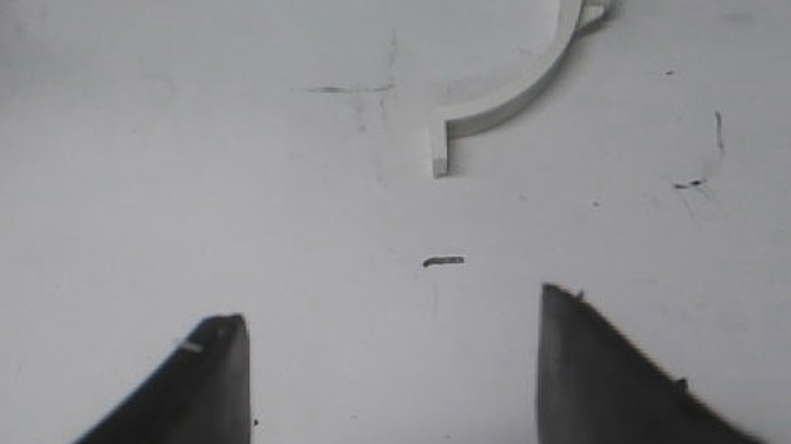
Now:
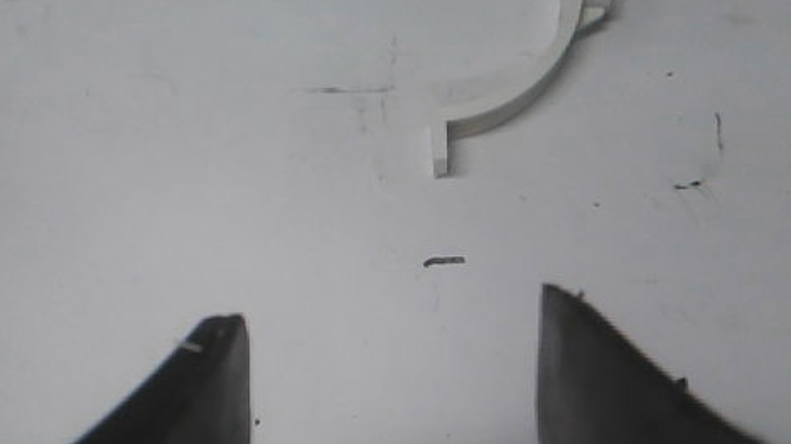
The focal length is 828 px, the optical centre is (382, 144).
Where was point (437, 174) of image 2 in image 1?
[436, 174]
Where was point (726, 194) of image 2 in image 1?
[726, 194]
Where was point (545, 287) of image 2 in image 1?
[545, 287]
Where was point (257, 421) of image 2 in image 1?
[256, 421]
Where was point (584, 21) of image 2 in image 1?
[584, 19]
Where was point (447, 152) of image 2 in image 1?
[447, 152]
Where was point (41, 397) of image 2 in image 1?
[39, 398]
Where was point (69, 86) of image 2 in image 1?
[68, 86]
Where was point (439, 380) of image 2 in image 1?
[438, 380]
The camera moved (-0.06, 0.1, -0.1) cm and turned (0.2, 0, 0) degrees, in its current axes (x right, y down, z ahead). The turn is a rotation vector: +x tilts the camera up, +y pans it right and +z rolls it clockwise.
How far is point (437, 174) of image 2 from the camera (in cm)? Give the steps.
In image 1: (436, 174)
Lens distortion: small
Without the rotation = (436, 174) rotated by (-0.2, 0, 0) degrees = (436, 177)
Parallax in y = 177 − 174 = 3 px, too small to triangulate
Estimated depth ≈ 32.1 cm
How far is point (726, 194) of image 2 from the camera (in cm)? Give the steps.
In image 1: (726, 194)
Lens distortion: small
Without the rotation = (726, 194) rotated by (-0.2, 0, 0) degrees = (726, 197)
Parallax in y = 197 − 194 = 3 px, too small to triangulate
Estimated depth ≈ 31.6 cm
